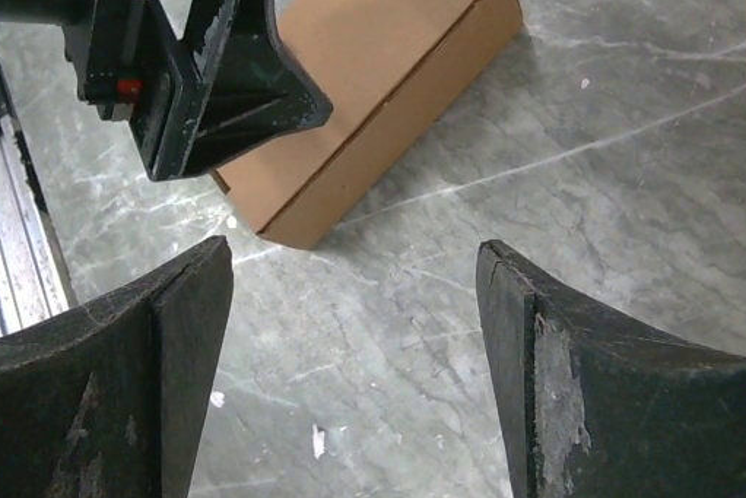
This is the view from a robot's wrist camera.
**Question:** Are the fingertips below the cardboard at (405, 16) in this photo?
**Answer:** Yes.

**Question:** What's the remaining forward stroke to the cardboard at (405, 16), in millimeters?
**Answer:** 167 mm.

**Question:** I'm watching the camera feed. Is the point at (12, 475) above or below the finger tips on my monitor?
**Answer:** Below.

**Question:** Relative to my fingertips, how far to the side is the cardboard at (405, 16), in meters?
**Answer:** 0.017 m right.

